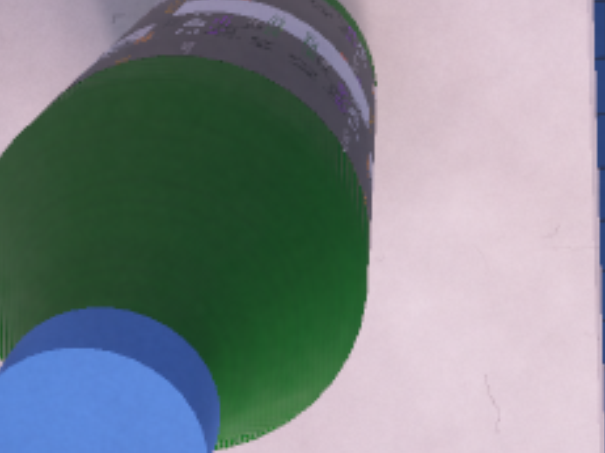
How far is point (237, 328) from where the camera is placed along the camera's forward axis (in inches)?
7.44

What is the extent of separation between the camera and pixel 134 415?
162 millimetres

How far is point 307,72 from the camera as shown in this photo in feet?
0.84

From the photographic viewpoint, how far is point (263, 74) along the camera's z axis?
0.23 metres

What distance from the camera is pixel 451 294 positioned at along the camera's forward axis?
1.239 ft

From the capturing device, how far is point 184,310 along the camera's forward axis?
0.599ft

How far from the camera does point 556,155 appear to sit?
362mm
